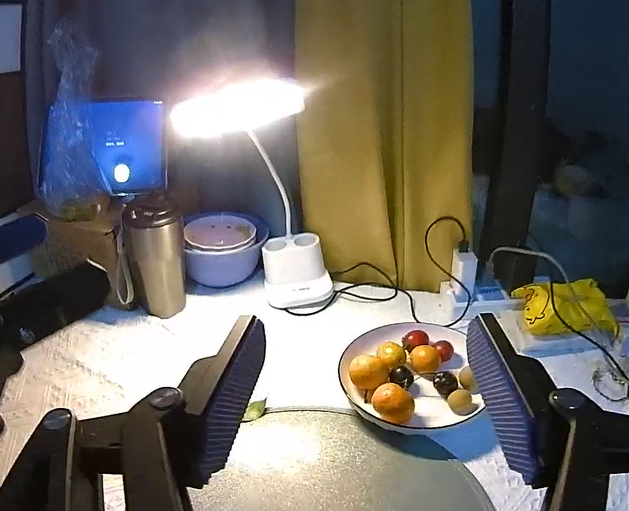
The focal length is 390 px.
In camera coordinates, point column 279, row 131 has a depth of 57.4 cm.
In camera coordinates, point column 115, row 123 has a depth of 60.3 cm.
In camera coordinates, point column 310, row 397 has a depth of 42.3 cm.
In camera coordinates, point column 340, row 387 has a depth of 43.6 cm.
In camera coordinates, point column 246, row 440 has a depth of 36.3 cm.
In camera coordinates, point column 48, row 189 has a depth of 50.9 cm.
